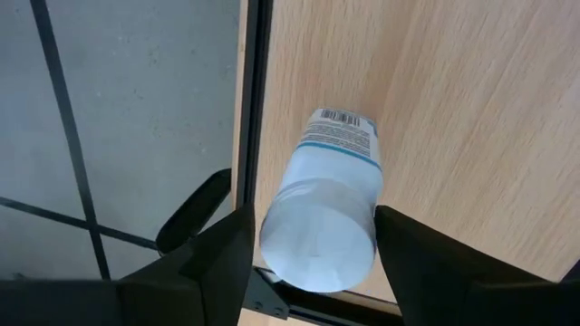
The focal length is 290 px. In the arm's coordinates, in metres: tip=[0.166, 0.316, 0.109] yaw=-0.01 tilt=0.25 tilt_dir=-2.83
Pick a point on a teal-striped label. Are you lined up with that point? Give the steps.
Teal-striped label: at (339, 137)
Going straight down, the gripper lands at: (319, 216)
Offset right in the picture ≈ 0.004 m
Offset up in the picture ≈ 0.024 m
Picture right, in the arm's axes = (cos(yaw), sin(yaw)) = (cos(-0.01), sin(-0.01)) = (1.000, -0.010)
Picture up, in the arm's axes = (-sin(yaw), cos(yaw)) = (0.010, 1.000)
Move = offset right × picture right + offset up × picture up = 0.004 × (1.000, -0.010) + 0.024 × (0.010, 1.000) = (0.004, 0.024) m
Target = tip + move = (0.166, 0.316) + (0.004, 0.024) = (0.170, 0.340) m
Distance to move = √(0.004² + 0.024²) = 0.024 m
Lined up (within 0.02 m)? 0.024 ≥ 0.02, so no
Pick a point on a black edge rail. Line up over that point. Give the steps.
Black edge rail: at (254, 100)
Going straight down, the gripper lands at: (319, 216)
Offset right in the picture ≈ -0.050 m
Offset up in the picture ≈ 0.026 m
Picture right, in the arm's axes = (cos(yaw), sin(yaw)) = (cos(-0.01), sin(-0.01)) = (1.000, -0.010)
Picture up, in the arm's axes = (-sin(yaw), cos(yaw)) = (0.010, 1.000)
Move = offset right × picture right + offset up × picture up = -0.050 × (1.000, -0.010) + 0.026 × (0.010, 1.000) = (-0.050, 0.026) m
Target = tip + move = (0.166, 0.316) + (-0.050, 0.026) = (0.116, 0.342) m
Distance to move = √((-0.050)² + 0.026²) = 0.056 m
Already lined up (within 0.02 m)? 0.056 ≥ 0.02, so no
